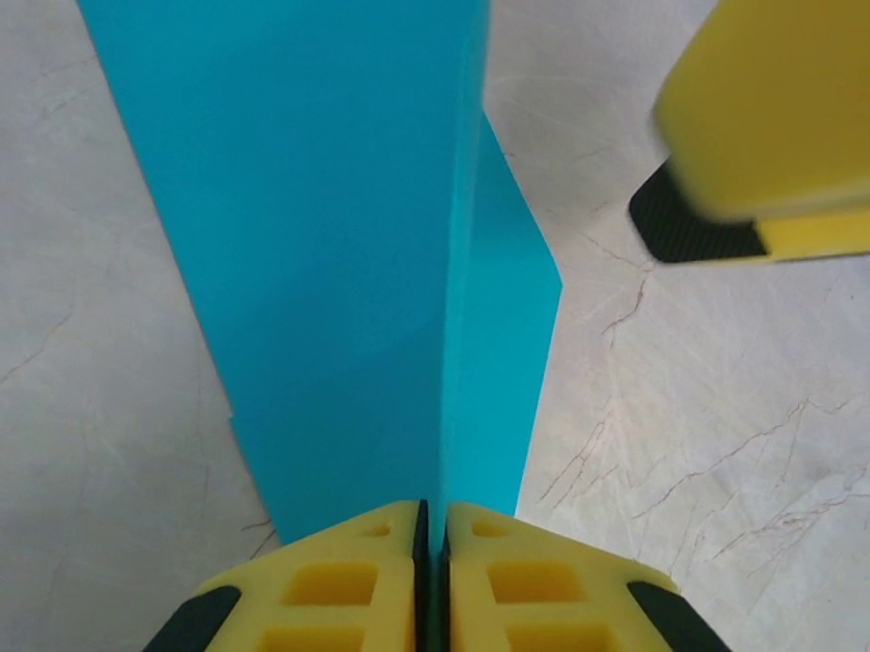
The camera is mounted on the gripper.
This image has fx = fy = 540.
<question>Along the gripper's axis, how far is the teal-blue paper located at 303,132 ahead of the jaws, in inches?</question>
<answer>2.5 in</answer>
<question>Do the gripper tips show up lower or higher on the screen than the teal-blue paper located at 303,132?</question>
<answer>lower</answer>
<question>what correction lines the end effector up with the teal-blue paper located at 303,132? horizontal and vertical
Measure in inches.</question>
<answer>left 1.2 in, up 2.3 in</answer>
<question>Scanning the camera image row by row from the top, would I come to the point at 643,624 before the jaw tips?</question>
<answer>no</answer>
